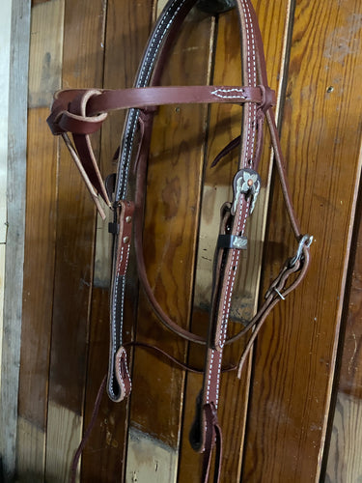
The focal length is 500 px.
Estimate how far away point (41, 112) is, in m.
0.81
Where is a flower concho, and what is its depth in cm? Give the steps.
Pixel: (246, 186)
Opposite edges: (234, 213), (250, 169)
Size in pixels = √((250 − 234)² + (213 − 169)²) = 47 px
Physical size ≈ 5.2 cm
Distance = focal length × physical size / size in pixels = 500 × 5.2 / 47 = 55.3 cm
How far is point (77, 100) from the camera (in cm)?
52.6
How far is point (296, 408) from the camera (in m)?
0.62
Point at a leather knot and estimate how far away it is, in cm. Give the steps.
Pixel: (74, 114)
Opposite edges: (47, 118), (106, 113)
Size in pixels = √((106 − 47)² + (118 − 113)²) = 59 px
Physical size ≈ 6.2 cm
Distance = focal length × physical size / size in pixels = 500 × 6.2 / 59 = 52.5 cm
